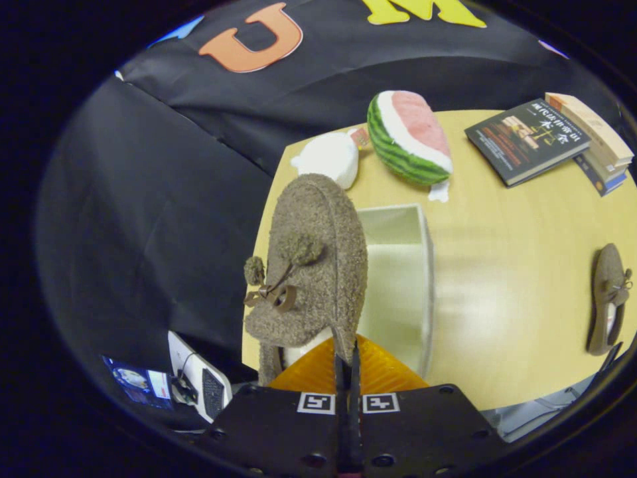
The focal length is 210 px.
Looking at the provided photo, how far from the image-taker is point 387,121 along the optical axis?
1.048 feet

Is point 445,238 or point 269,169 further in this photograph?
point 269,169

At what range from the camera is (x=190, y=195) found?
751 mm

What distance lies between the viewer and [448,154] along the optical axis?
29.3cm

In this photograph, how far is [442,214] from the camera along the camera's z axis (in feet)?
1.128

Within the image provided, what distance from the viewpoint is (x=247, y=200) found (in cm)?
95.6

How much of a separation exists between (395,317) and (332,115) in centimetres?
70.7

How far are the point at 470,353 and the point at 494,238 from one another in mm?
232

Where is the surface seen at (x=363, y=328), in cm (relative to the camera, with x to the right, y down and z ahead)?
(7.2, 17.7, 33.3)

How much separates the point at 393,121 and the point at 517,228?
31.8 centimetres

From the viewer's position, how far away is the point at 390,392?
67mm

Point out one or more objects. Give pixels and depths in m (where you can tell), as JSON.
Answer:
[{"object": "laptop", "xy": [198, 385]}, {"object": "wooden table", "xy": [520, 265], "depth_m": 0.229}, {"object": "dark book", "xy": [524, 139]}, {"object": "watermelon-slice plush", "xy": [411, 136], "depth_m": 0.300}, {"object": "brown fuzzy shoe", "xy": [311, 259]}, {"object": "white plush", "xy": [329, 158], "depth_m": 0.408}]

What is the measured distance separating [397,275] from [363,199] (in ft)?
0.674

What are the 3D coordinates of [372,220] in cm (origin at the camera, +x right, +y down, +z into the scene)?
(6.8, -2.7, 26.4)

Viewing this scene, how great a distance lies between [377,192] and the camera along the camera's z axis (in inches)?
17.19

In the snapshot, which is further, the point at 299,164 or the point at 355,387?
the point at 299,164

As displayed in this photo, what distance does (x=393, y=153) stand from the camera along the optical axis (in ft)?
1.087

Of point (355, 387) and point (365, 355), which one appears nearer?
point (355, 387)
